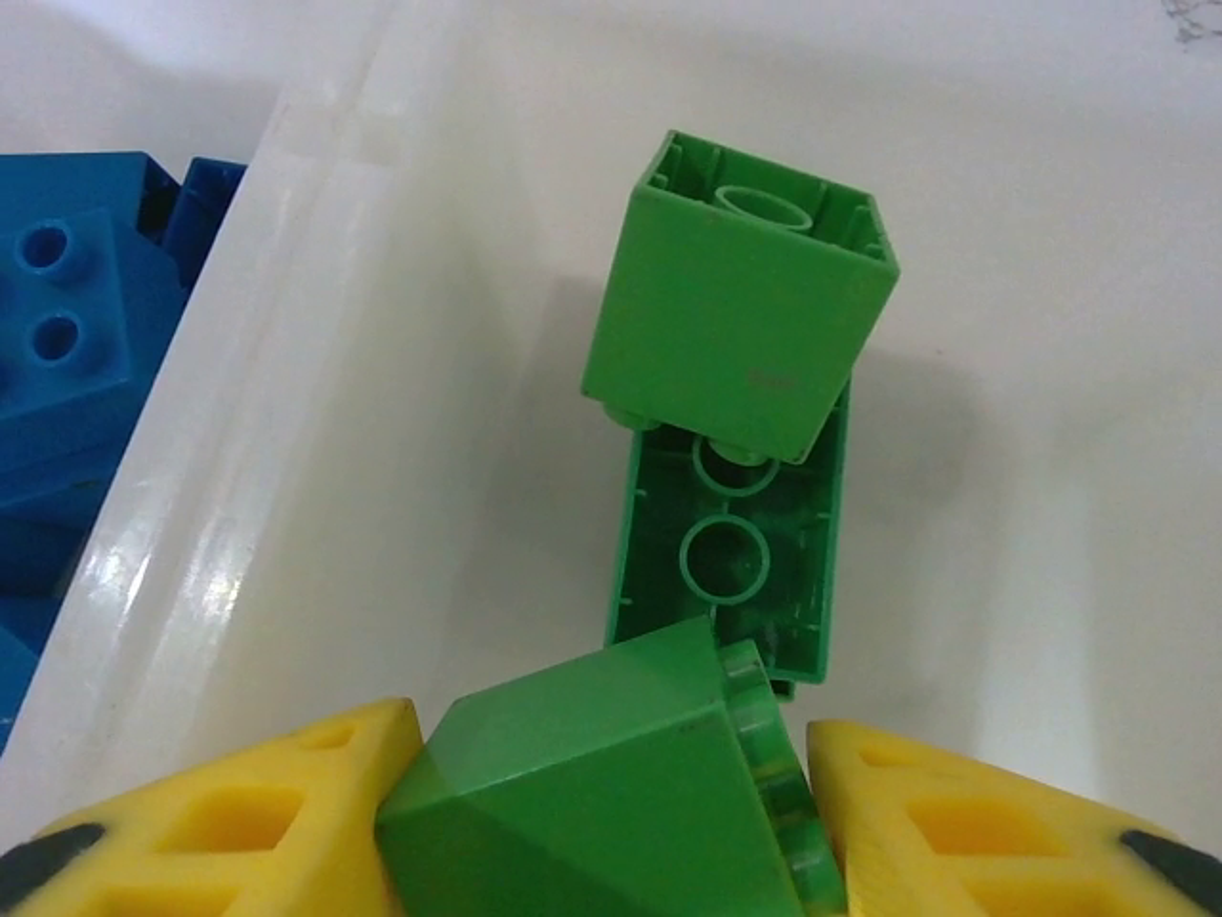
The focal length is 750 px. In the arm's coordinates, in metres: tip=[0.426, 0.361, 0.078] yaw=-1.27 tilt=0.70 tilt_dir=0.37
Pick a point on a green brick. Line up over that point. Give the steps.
Green brick: at (573, 784)
Going straight down, the gripper lands at: (615, 755)
Error right in the picture ~ -0.003 m
Error up in the picture ~ 0.000 m
Picture right, in the arm's axes = (cos(yaw), sin(yaw)) = (cos(-1.27), sin(-1.27)) = (0.296, -0.955)
Picture up, in the arm's axes = (-sin(yaw), cos(yaw)) = (0.955, 0.296)
Move = error right * picture right + error up * picture up = -0.003 * (0.296, -0.955) + 0.000 * (0.955, 0.296) = (-0.001, 0.003) m
New position = tip + move = (0.426, 0.361) + (-0.001, 0.003) = (0.425, 0.364) m
Distance to move = sqrt((-0.001)**2 + 0.003**2) = 0.003 m
Lined up to begin with (within 0.02 m)? 0.003 < 0.02, so yes
